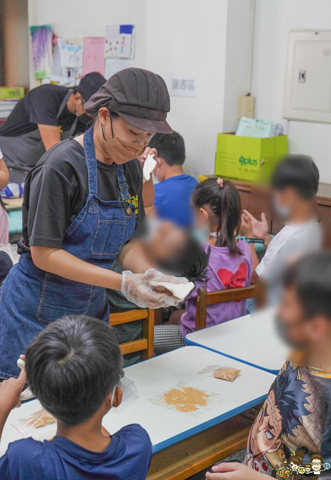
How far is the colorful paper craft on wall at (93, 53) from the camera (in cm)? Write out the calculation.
Edges: (93, 36), (93, 72)
Physical span ≈ 32.2 cm
Span in the image = 72 − 36 = 36 px
Focal length ≈ 550 px
Depth = focal length × physical span / span in the image = 550 × 32.2 / 36 = 491.9 cm
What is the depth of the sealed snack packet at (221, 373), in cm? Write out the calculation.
Edges: (203, 368), (238, 376)
Physical span ≈ 11.5 cm
Span in the image = √((238 − 203)² + (376 − 368)²) = 36 px
Depth = focal length × physical span / span in the image = 550 × 11.5 / 36 = 175.7 cm
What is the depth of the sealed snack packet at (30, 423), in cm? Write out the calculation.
Edges: (16, 430), (51, 414)
Physical span ≈ 9.9 cm
Span in the image = √((51 − 16)² + (430 − 414)²) = 38 px
Depth = focal length × physical span / span in the image = 550 × 9.9 / 38 = 143.3 cm
